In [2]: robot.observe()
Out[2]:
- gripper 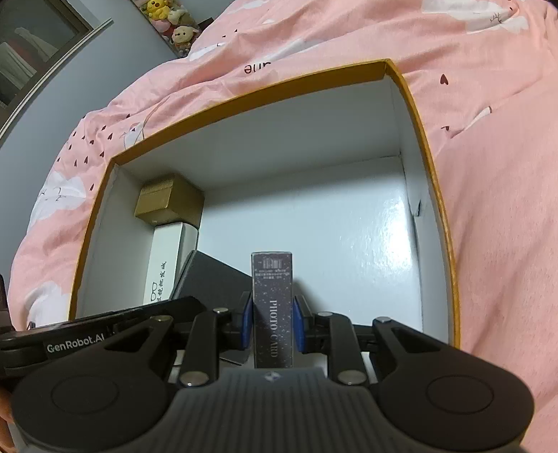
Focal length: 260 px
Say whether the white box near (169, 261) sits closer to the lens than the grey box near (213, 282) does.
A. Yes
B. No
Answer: B.
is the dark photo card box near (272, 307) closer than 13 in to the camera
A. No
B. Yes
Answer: B.
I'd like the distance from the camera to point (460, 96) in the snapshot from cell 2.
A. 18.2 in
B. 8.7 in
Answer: B.
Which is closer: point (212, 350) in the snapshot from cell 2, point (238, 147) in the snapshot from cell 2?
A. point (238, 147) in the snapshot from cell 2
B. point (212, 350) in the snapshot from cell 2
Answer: B.
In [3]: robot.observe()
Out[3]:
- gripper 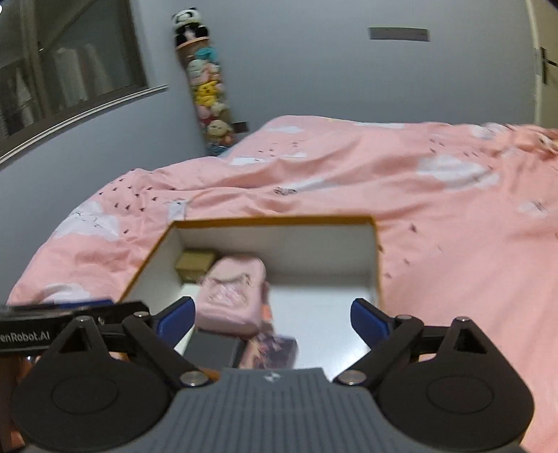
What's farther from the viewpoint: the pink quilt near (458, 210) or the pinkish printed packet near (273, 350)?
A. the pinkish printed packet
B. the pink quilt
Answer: B.
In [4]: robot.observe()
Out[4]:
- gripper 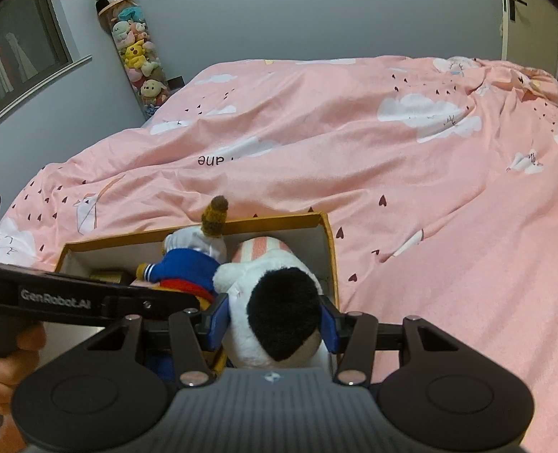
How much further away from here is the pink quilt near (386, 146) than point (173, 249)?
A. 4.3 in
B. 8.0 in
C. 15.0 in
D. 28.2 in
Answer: B.
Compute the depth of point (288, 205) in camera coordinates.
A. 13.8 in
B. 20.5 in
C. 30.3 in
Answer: A.
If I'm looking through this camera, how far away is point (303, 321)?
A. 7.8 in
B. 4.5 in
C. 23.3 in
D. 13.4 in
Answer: B.
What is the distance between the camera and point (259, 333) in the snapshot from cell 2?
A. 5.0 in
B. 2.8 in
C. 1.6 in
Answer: A.
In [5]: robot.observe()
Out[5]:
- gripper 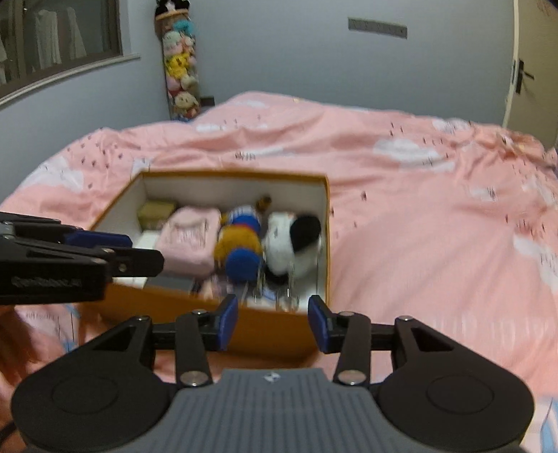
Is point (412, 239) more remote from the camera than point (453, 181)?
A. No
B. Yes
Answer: A.
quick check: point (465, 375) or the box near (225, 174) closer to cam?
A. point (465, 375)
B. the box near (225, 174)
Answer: A.
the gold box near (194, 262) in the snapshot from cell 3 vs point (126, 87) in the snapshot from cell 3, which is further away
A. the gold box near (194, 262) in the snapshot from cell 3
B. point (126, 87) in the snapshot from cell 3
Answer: B.
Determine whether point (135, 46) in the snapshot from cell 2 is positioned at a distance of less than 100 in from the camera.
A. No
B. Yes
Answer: B.
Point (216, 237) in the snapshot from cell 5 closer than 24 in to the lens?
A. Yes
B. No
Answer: A.
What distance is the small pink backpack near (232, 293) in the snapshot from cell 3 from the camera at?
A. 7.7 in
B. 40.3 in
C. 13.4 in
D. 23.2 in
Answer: C.
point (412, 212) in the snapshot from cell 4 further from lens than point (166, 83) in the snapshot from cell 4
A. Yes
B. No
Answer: B.
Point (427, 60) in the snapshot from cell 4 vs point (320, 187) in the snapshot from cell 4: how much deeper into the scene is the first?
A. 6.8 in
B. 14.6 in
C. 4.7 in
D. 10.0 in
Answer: B.
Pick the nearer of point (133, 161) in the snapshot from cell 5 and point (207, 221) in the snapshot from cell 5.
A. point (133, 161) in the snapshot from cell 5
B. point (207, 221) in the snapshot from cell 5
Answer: B.
